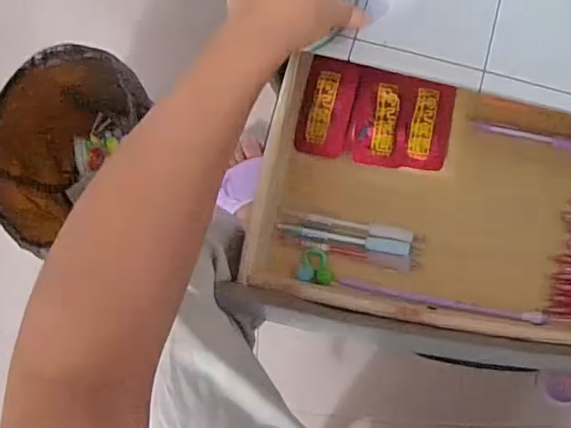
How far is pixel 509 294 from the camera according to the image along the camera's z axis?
0.476 metres

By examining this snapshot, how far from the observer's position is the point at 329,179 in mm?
504

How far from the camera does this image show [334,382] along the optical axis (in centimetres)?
79.7

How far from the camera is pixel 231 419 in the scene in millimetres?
389

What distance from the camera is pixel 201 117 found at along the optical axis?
284 mm

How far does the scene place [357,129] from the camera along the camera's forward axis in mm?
498
